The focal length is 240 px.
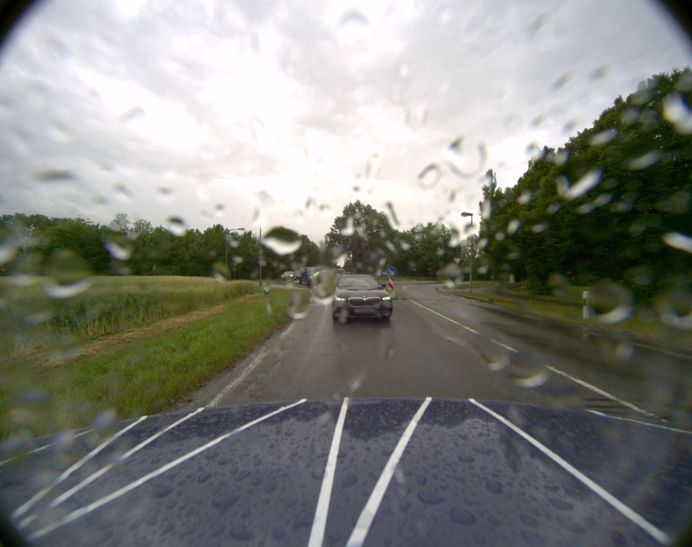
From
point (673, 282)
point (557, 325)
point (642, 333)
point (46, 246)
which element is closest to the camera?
point (642, 333)

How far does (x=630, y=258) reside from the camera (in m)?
14.3

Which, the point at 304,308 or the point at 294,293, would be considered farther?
the point at 294,293

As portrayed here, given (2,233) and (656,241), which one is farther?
(2,233)

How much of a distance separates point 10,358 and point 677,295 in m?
21.6

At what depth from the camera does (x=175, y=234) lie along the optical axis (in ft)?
198

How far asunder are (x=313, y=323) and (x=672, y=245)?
1429 cm

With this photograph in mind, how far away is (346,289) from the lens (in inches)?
372

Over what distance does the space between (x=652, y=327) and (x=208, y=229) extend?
63.8 meters

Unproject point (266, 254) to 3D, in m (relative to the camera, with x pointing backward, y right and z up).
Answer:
(-56.53, -18.80, 5.03)

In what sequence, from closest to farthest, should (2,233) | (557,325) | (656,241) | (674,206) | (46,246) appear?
(557,325) < (674,206) < (656,241) < (46,246) < (2,233)

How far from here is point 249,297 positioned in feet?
46.5

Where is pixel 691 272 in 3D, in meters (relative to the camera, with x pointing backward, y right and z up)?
(-10.08, 14.28, 0.16)

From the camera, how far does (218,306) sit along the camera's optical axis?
11.2 meters

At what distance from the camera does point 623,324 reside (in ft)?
26.5

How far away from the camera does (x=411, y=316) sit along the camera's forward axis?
905 cm

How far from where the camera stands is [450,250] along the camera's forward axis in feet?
183

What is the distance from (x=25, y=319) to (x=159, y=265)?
188 ft

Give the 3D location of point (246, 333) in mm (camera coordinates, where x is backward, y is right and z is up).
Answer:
(-5718, -2365, -1354)

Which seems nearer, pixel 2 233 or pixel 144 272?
pixel 144 272

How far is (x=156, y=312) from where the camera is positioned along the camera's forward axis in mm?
8308

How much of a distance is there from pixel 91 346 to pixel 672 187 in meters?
22.6

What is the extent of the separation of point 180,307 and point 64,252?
65701 millimetres
